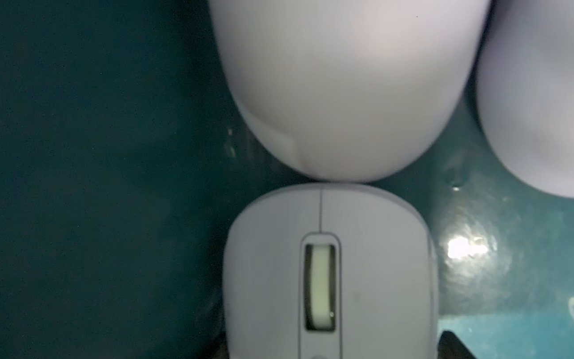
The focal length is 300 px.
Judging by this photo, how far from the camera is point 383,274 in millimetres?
75

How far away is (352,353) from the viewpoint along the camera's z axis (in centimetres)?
7.6

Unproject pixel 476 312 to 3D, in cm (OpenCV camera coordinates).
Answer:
(6.5, 4.3, 9.4)

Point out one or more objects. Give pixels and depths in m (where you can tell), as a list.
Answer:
- lavender oval mouse [329,293]: 0.077 m
- teal bin [52,131]

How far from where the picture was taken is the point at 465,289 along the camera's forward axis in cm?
9.2

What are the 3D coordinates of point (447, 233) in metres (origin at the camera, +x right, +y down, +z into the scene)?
(0.051, 0.016, 0.088)

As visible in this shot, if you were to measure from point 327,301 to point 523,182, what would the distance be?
6.5cm

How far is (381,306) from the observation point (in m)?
0.075

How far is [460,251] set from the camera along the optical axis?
89mm

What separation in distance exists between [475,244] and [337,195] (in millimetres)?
49

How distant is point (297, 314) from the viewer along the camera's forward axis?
79mm

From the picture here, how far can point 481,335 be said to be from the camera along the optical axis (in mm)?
96

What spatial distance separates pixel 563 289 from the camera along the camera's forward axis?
8.3cm

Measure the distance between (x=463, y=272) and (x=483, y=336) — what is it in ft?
0.085
